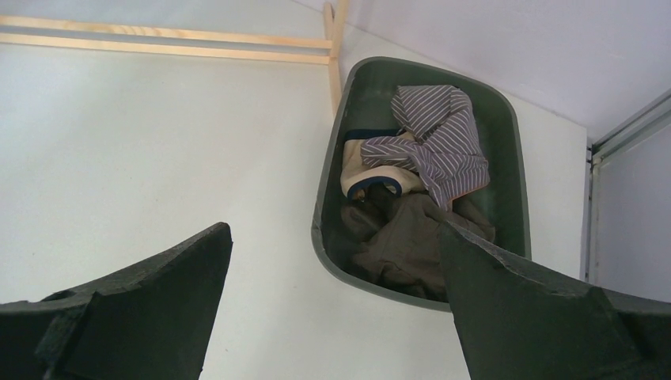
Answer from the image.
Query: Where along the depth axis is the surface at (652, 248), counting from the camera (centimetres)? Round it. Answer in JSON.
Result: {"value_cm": 44}
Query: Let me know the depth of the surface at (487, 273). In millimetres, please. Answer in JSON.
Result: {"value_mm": 102}
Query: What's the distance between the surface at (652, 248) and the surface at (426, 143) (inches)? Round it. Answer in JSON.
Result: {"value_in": 13}
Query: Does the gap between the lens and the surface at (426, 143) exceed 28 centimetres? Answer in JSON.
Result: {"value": true}
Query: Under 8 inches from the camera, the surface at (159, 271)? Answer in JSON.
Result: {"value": true}
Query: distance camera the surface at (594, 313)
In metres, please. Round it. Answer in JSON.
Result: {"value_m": 0.06}
